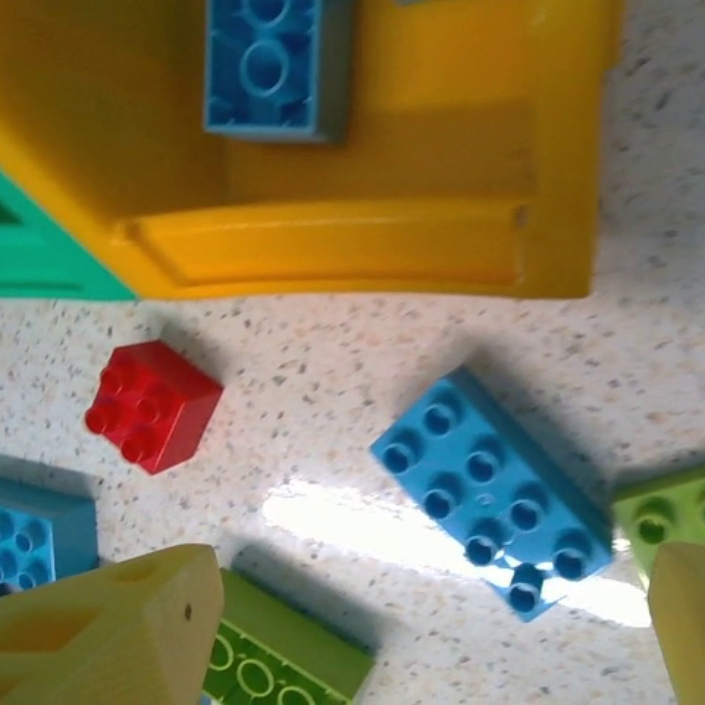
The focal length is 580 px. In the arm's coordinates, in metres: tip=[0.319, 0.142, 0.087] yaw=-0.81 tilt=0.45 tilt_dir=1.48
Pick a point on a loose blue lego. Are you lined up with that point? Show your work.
Loose blue lego: at (491, 488)
Where the gripper would land: (500, 467)
Error right in the picture ~ -0.003 m
Error up in the picture ~ -0.006 m
Picture right, in the arm's axes = (cos(yaw), sin(yaw)) = (cos(-0.81), sin(-0.81)) = (0.689, -0.724)
Picture up, in the arm's axes = (-sin(yaw), cos(yaw)) = (0.724, 0.689)
Move = error right * picture right + error up * picture up = -0.003 * (0.689, -0.724) + (-0.006) * (0.724, 0.689) = (-0.006, -0.002) m
Target = tip + move = (0.319, 0.142) + (-0.006, -0.002) = (0.313, 0.140) m
Distance to move = sqrt((-0.006)**2 + (-0.002)**2) = 0.006 m
Lined up (within 0.02 m)? 0.006 < 0.02, so yes
